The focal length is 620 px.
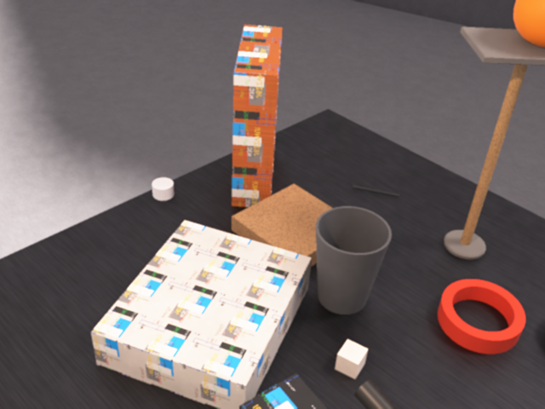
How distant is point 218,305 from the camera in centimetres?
68.7

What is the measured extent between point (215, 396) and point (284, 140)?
54.9 cm

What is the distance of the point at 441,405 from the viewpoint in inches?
25.98

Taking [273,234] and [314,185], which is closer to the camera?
[273,234]

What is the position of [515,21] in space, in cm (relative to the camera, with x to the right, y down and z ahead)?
(27.0, -20.3, 67.5)

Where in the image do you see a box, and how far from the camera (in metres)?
(204, 316), 0.674 metres

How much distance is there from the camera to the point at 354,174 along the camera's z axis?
1.008m

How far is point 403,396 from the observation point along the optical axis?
666 mm

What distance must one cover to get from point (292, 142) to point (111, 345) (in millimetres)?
535

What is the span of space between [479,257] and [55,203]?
175.9cm

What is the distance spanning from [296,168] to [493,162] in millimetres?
337

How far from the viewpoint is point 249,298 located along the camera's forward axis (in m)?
0.698

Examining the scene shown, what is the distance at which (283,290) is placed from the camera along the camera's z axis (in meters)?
0.711

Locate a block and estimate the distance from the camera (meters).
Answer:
(351, 359), 0.672 meters

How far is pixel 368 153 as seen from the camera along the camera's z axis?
3.479ft

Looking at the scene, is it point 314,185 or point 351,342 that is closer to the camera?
point 351,342

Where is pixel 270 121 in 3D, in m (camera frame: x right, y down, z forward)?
(-0.003, -0.112, 0.832)

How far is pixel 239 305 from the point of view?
2.260 ft

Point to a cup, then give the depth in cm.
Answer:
(345, 268), 70.0 cm
